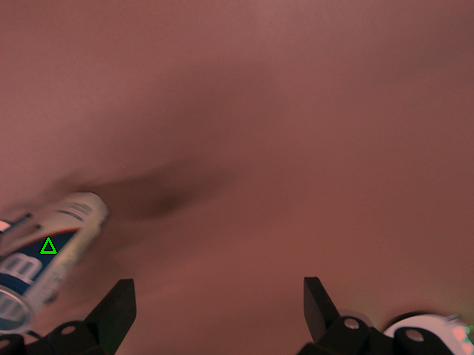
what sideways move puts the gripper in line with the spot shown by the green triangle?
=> Probably 221 mm left.
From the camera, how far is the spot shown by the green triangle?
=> Looks like 349 mm.
